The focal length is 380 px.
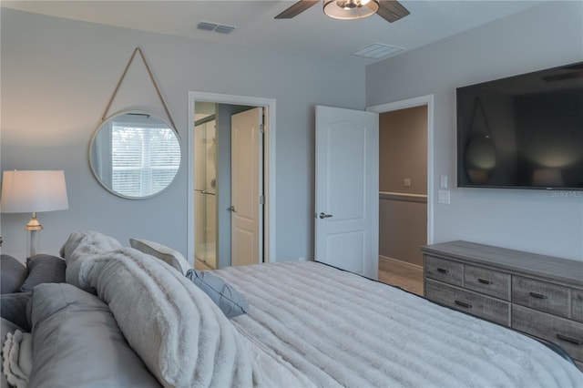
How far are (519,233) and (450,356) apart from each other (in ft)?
7.06

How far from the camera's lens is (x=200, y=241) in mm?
5645

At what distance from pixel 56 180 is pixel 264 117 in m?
2.01

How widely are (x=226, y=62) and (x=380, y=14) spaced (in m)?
1.80

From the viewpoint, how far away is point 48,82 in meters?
2.93

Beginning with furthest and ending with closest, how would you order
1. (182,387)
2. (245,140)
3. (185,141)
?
1. (245,140)
2. (185,141)
3. (182,387)

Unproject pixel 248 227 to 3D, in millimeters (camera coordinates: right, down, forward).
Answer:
(-480, 369, 4227)

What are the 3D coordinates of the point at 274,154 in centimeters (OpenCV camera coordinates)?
(-17, -40, 389)

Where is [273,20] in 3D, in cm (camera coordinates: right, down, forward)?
(-14, -140, 307)

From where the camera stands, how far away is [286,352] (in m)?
1.30

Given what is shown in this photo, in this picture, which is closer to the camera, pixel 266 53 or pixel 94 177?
pixel 94 177

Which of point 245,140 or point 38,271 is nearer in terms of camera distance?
point 38,271

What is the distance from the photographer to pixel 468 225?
11.1ft

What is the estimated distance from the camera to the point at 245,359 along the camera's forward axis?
0.93 m

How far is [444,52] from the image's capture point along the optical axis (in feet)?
11.6

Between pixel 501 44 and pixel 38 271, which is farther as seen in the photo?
pixel 501 44

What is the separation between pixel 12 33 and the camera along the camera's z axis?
9.18ft

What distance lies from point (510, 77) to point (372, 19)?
3.79ft

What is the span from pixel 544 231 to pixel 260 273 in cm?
213

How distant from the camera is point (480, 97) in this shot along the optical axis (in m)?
3.15

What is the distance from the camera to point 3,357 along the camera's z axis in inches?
40.3

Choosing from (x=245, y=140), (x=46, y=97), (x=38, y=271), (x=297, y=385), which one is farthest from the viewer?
(x=245, y=140)

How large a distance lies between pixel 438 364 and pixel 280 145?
2976 millimetres
